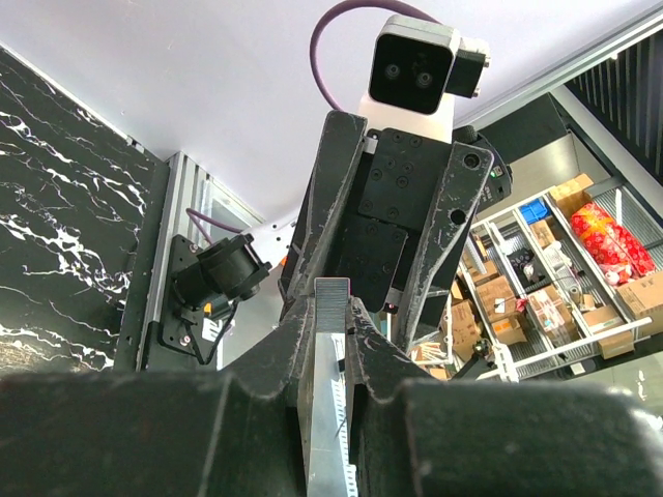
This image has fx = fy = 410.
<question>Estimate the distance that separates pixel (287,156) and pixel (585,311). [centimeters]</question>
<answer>347.0 centimeters</answer>
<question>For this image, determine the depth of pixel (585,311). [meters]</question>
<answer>3.402 meters</answer>
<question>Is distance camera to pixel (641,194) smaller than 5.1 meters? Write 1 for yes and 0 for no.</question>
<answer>1</answer>
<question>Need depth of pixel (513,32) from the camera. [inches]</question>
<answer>27.3 inches</answer>
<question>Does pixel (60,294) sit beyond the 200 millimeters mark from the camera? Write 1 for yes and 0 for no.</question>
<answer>1</answer>
